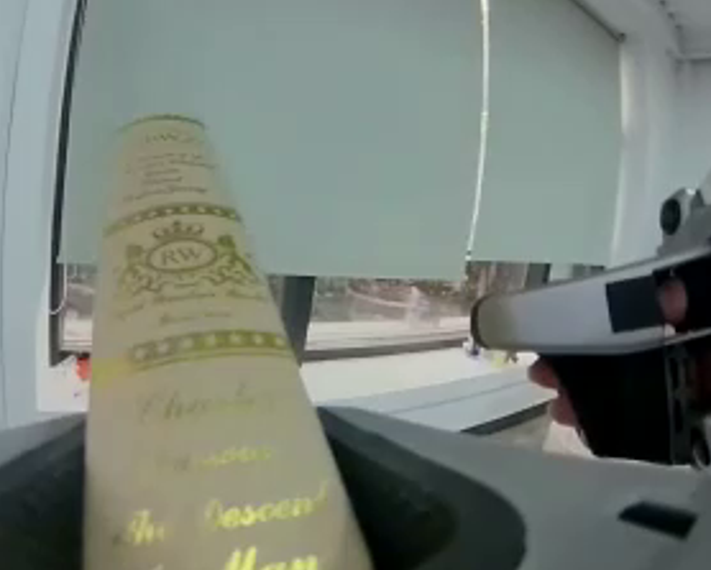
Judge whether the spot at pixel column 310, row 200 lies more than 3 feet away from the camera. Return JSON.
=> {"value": true}
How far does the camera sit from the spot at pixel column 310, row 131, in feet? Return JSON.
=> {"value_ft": 4.3}
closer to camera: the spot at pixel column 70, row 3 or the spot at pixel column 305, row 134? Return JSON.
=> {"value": "spot at pixel column 70, row 3"}
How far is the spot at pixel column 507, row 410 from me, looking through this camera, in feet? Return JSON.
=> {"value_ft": 7.0}
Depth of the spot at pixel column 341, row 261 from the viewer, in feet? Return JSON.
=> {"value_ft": 5.0}
